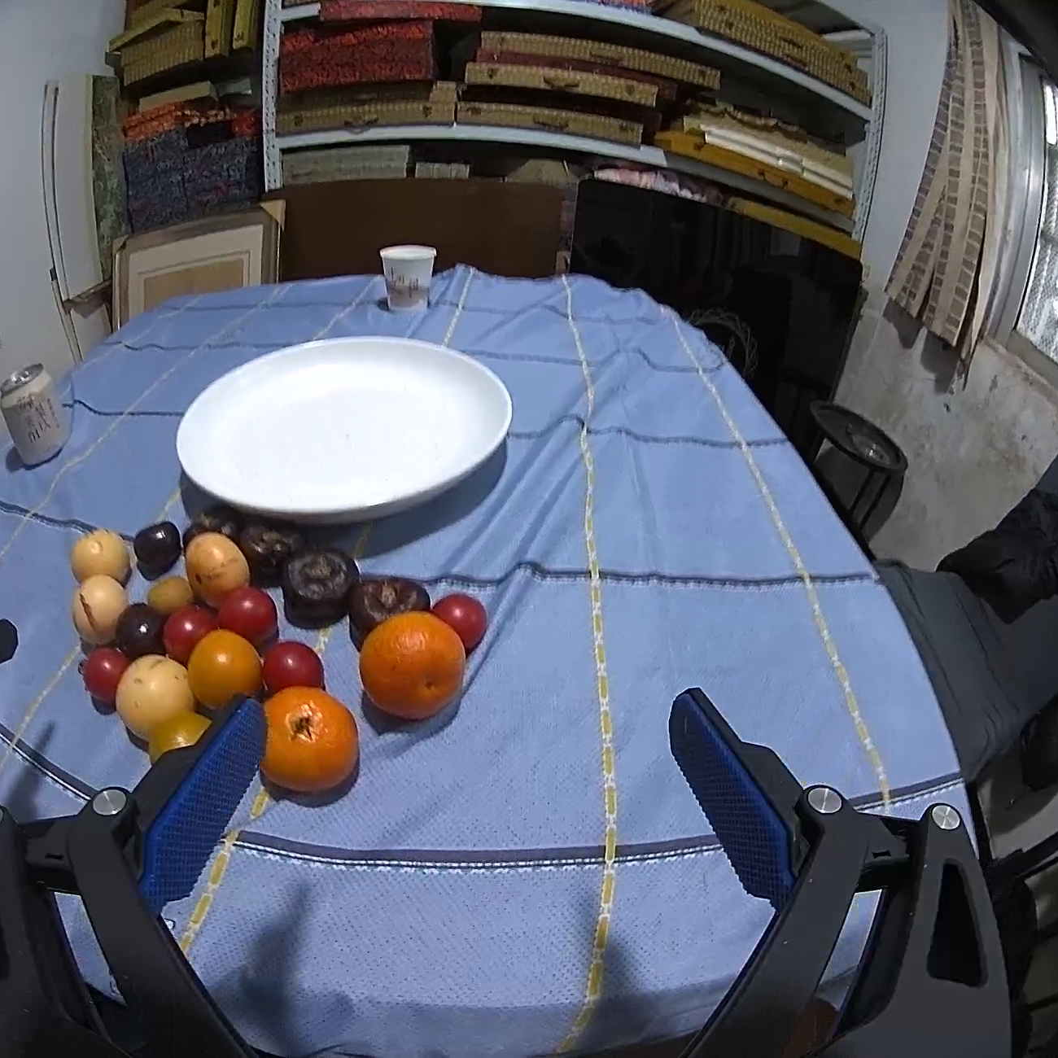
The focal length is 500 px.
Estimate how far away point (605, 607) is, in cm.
27.8
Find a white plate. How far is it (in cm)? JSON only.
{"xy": [338, 427], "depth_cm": 38.6}
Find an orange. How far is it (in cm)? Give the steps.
Position in the image: (411, 659)
Edge pixels: (412, 612), (412, 719)
Size in pixels = 719 - 612 = 107 px
True size ≈ 4.7 cm
Distance = focal length · true size / size in pixels = 500 · 4.7 / 107 = 22.0 cm
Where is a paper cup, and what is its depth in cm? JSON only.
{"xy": [407, 266], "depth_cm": 56.3}
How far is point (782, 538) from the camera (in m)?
0.323
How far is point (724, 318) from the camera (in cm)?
127.2
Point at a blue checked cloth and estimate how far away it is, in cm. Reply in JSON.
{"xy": [646, 545], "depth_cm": 31.5}
